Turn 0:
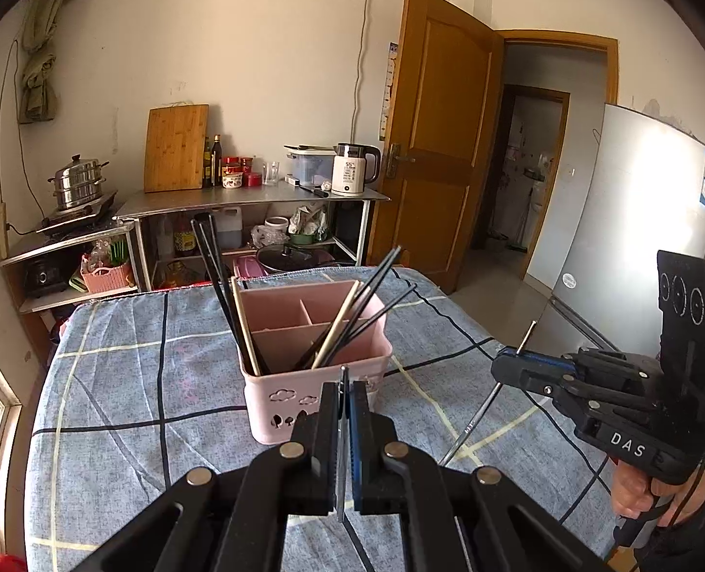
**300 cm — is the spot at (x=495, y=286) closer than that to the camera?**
Yes

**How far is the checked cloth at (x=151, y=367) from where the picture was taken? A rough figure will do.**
33 cm

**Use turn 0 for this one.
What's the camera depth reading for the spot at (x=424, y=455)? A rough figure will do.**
7 cm

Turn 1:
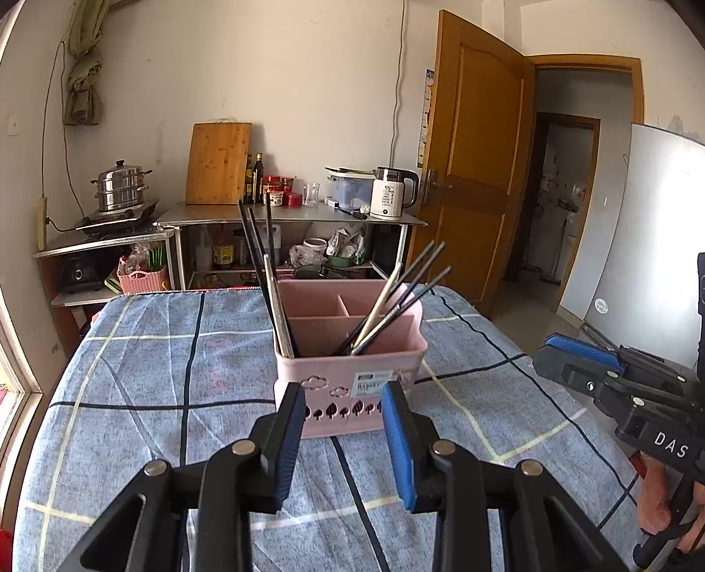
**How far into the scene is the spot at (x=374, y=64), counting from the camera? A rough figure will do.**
137 cm

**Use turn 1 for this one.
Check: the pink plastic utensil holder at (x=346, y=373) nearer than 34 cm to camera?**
Yes

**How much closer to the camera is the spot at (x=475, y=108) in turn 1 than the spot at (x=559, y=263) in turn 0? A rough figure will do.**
100 cm

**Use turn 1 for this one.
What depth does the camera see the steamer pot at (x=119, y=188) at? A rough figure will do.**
93 cm

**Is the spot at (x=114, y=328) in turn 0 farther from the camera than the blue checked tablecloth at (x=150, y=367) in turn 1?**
Yes

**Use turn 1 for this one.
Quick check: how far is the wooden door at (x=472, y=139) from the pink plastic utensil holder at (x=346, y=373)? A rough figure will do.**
155 cm

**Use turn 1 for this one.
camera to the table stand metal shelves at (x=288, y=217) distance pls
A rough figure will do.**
118 cm

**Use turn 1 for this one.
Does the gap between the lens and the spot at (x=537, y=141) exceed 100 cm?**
Yes

